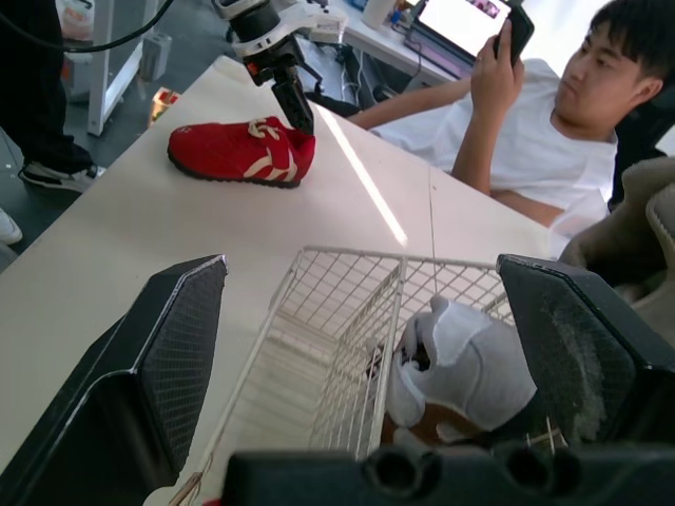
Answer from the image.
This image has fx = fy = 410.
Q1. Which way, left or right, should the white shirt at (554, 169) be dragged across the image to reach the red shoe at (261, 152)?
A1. Left.

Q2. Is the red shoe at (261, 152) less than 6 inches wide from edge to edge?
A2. Yes.

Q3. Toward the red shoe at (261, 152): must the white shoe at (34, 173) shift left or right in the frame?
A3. Right.

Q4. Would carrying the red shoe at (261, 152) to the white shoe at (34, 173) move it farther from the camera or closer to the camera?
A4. Farther.

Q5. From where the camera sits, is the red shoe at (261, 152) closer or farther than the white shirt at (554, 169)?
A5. Closer.

